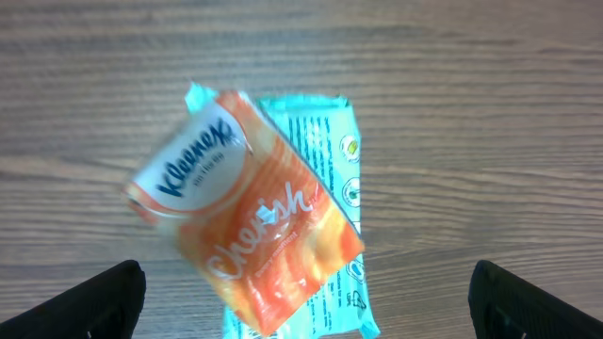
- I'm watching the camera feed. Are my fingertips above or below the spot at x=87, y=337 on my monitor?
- Above.
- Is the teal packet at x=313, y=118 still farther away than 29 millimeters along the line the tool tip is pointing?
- Yes.
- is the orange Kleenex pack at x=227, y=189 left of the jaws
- Yes.
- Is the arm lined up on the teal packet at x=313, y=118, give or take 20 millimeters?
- No.
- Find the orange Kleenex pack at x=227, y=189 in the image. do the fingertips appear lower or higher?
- Lower.
